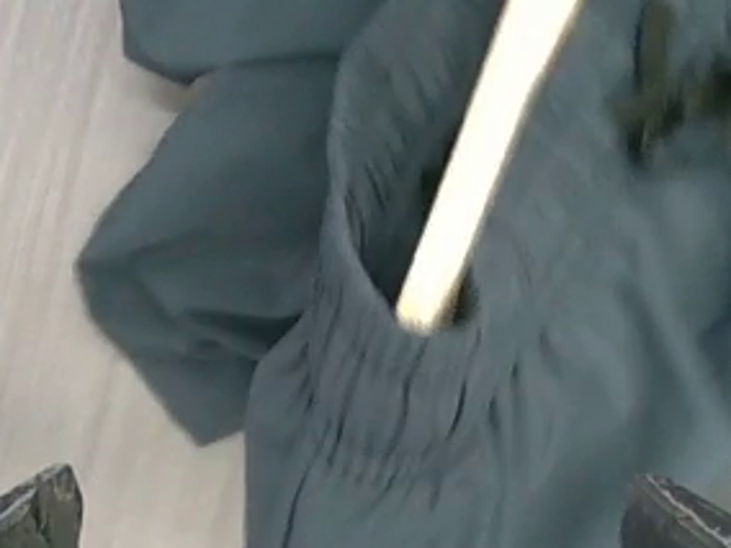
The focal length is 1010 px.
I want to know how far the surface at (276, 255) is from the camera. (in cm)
38.6
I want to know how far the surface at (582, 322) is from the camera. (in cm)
24.8
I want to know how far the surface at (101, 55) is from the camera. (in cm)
45.9
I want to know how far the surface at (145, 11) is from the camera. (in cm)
35.4
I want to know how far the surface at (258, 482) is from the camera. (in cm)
22.8
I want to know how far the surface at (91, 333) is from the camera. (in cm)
45.1
